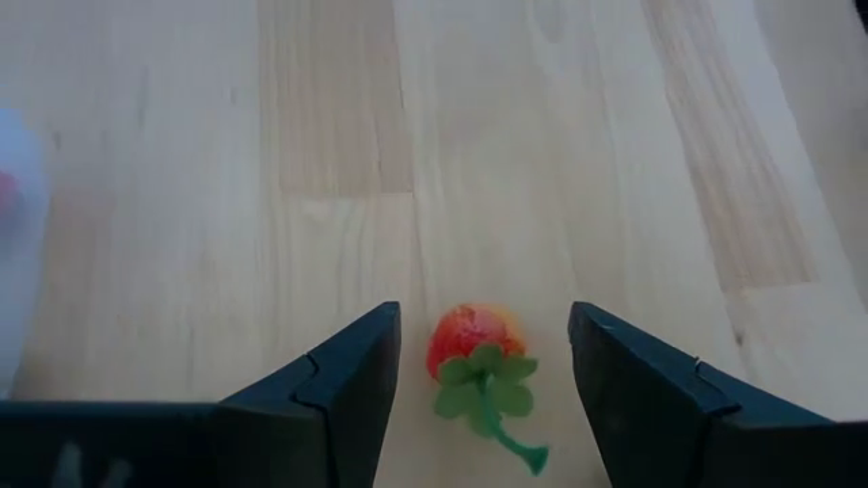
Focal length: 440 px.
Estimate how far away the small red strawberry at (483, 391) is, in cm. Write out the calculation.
Actual size ~ 2.3 cm
Endpoints: (438, 397), (526, 386)
Size in pixels = sqrt((526 - 438)**2 + (397 - 386)**2) = 89 px
Depth = focal length * actual size / size in pixels = 440 * 2.3 / 89 = 11.4 cm
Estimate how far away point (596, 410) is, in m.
0.086
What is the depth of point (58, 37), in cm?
14.2
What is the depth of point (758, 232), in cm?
14.6
